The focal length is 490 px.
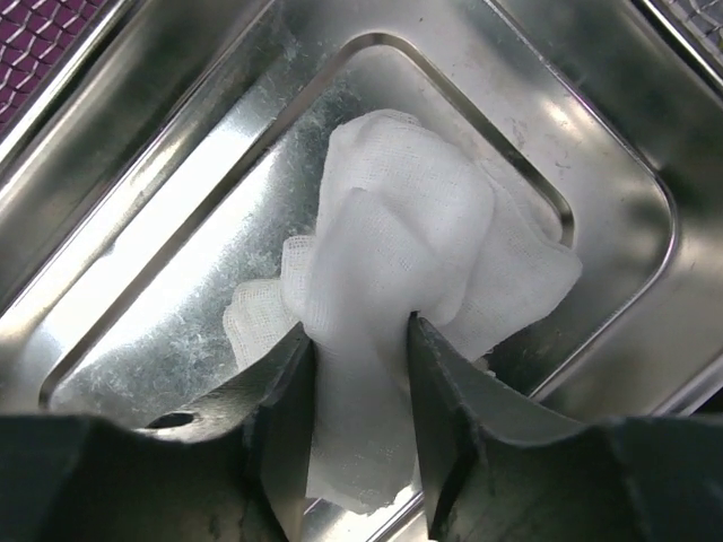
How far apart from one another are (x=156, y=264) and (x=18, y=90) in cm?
6.5

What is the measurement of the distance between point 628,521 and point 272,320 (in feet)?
0.392

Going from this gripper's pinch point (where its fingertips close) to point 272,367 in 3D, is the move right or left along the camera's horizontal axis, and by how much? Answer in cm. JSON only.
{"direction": "left", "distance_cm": 1.9}

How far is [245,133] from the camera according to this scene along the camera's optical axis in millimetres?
151

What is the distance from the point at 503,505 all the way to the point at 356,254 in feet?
0.239

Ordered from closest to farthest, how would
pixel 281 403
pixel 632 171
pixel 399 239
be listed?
1. pixel 281 403
2. pixel 399 239
3. pixel 632 171

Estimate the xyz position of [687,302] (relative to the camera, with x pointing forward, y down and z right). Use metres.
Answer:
(0.130, 0.008, 0.088)

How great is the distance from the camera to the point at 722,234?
0.125m

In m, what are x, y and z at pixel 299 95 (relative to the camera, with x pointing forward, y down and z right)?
(0.149, -0.054, -0.019)

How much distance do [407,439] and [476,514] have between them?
0.074 meters

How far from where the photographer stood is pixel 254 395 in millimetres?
87

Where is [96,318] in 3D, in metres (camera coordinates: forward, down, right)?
(0.161, 0.016, -0.087)

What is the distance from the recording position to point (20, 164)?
0.375 feet

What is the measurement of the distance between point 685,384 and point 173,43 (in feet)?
0.503

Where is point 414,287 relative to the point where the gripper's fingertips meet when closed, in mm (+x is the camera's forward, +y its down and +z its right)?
(-26, -13, 13)

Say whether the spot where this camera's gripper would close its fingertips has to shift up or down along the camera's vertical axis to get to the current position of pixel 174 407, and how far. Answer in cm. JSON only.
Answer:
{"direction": "down", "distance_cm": 2.9}

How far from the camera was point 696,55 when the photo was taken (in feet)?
0.332

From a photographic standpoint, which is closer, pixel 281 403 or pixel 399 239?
pixel 281 403

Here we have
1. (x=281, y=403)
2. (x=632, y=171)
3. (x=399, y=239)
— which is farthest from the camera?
(x=632, y=171)

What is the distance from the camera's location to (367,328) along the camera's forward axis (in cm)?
12.2

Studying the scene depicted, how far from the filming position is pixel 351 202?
119mm

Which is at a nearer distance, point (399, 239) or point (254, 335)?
point (399, 239)

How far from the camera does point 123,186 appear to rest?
0.505 feet

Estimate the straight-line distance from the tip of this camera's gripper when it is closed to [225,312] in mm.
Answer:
44

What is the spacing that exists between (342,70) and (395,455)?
0.372 ft

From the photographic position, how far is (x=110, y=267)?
0.519 feet

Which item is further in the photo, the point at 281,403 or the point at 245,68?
the point at 245,68
